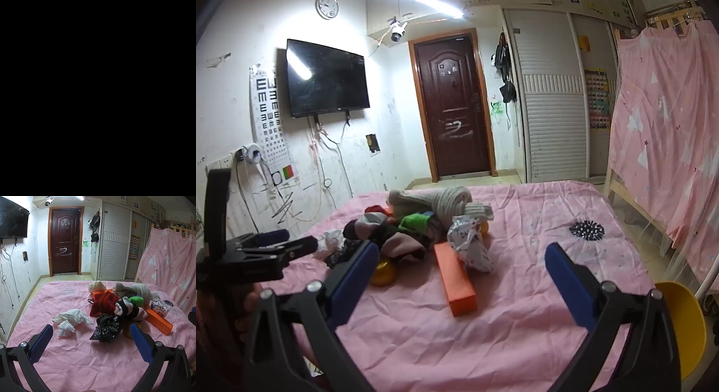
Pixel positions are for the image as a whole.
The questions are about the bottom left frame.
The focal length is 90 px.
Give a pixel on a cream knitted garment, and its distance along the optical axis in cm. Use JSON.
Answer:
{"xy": [135, 288], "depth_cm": 24.9}

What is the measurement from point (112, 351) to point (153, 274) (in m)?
1.630

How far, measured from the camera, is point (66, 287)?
329mm

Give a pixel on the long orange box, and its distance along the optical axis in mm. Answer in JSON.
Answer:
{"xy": [159, 322], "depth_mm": 191}

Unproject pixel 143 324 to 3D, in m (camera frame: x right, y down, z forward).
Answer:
(0.120, 0.076, 0.209)

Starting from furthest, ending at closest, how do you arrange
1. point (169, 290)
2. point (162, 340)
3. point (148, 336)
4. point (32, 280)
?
point (32, 280), point (169, 290), point (162, 340), point (148, 336)

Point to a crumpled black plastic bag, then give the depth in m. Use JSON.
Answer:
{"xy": [107, 329], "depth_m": 0.157}

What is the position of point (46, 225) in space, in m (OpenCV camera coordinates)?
(-1.273, -1.815, 1.610)

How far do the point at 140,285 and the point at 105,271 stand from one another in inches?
77.54

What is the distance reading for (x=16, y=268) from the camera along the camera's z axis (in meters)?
0.957

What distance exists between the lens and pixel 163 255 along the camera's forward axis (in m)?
1.168

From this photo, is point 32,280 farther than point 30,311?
Yes

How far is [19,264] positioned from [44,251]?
1.162m

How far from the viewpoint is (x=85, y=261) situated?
8.139 feet

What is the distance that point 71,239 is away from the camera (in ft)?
7.049

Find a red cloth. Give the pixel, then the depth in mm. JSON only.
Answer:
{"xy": [103, 304], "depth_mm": 209}

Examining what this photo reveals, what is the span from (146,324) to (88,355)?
0.536 feet

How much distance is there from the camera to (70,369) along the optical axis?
0.103 meters

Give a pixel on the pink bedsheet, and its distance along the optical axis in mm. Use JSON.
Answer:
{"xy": [66, 359], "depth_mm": 119}

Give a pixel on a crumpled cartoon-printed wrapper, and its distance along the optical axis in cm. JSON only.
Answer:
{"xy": [159, 308], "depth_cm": 20.5}

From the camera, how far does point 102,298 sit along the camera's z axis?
212 mm

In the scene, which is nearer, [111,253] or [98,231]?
[98,231]

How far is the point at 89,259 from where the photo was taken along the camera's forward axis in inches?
97.43
